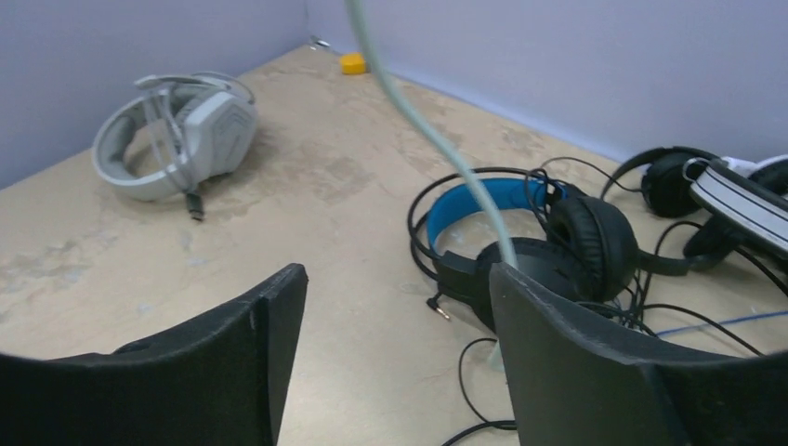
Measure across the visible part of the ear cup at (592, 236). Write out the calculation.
Actual span ≈ 8.7 cm
Edges: (565, 200), (628, 283)
Apparent span = √((628 - 565)² + (283 - 200)²) = 104 px
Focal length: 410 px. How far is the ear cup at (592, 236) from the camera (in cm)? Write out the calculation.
Depth = focal length × actual span / apparent span = 410 × 8.7 / 104 = 34.3 cm
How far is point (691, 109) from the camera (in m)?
0.471
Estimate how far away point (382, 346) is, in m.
0.377
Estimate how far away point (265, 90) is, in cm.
69.9
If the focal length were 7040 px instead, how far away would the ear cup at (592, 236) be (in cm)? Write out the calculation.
Depth = focal length × actual span / apparent span = 7040 × 8.7 / 104 = 588.9 cm
